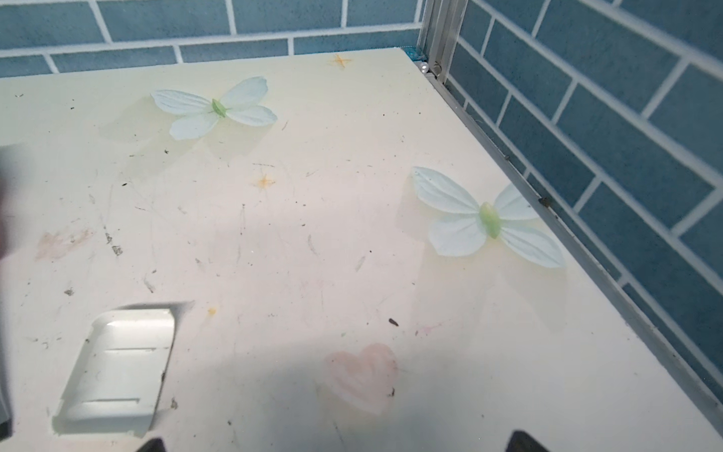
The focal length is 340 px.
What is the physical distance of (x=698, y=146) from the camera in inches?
8.74

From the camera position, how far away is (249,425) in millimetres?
141

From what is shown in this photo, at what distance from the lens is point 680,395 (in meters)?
0.18

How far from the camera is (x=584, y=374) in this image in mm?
179

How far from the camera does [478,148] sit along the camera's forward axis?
300 mm

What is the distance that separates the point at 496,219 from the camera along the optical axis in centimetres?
24.7

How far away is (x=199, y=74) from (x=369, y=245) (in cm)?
25.8

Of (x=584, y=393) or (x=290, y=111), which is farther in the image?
(x=290, y=111)

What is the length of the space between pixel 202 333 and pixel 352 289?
0.277 feet

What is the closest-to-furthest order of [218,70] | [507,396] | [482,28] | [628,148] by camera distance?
[507,396]
[628,148]
[218,70]
[482,28]

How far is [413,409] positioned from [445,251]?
3.82 inches

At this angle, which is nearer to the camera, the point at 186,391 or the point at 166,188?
the point at 186,391

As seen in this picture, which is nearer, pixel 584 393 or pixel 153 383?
pixel 153 383

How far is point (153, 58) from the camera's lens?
36.9 cm

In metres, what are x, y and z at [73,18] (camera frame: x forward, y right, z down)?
(0.325, -0.281, -0.188)

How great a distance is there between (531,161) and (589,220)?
0.08 m

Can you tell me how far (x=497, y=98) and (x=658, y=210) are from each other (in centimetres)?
18.9

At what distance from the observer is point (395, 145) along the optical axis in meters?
0.29

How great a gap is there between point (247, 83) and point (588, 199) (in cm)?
31.7

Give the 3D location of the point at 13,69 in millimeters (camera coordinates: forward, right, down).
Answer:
(332, -357, -150)

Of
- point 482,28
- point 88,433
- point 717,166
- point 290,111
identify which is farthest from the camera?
point 482,28

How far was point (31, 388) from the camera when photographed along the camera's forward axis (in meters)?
0.14

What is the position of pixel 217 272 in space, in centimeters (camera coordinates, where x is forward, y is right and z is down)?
(19.2, -8.5, 2.6)
